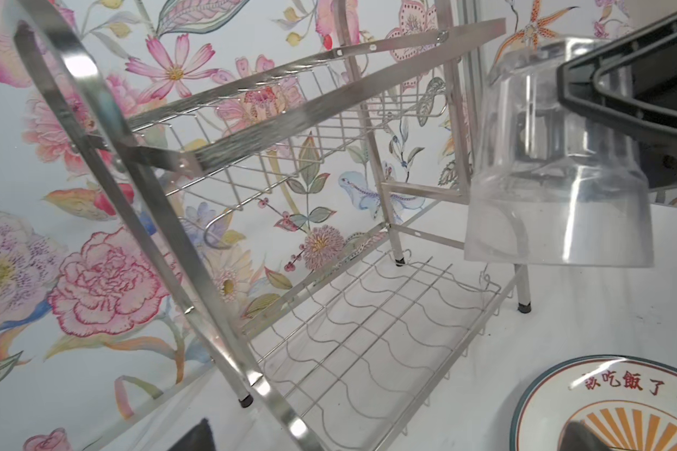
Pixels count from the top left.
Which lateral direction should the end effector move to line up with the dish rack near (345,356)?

left

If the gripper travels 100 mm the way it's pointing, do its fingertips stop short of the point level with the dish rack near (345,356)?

yes

